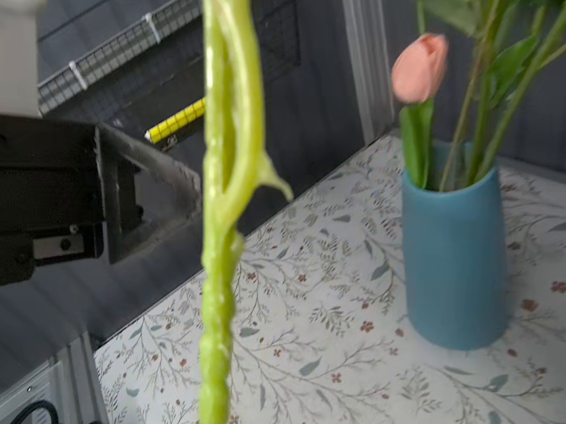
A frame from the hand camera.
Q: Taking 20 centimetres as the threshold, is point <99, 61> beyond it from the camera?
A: yes
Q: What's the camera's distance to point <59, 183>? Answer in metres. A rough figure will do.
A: The camera is 0.16 metres from point <59, 183>.
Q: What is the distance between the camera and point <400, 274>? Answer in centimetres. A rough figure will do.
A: Its depth is about 56 centimetres.
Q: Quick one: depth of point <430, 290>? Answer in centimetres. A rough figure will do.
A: The depth is 42 centimetres.
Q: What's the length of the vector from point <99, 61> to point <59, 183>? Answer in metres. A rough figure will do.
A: Looks like 0.41 metres.
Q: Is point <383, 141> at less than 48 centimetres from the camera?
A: no
